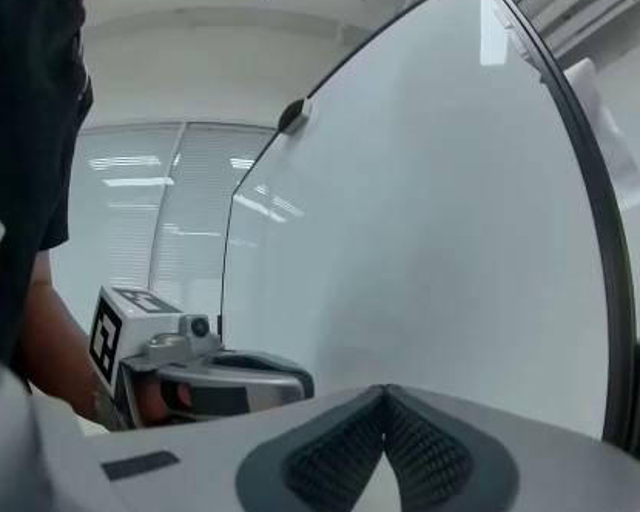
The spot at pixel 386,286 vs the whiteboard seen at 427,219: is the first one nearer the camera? no
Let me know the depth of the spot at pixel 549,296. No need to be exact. about 12 centimeters
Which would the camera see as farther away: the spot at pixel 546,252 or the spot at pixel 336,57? the spot at pixel 336,57
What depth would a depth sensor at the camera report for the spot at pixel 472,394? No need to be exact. about 16 centimeters
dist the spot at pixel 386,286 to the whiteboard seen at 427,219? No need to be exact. about 9 centimeters
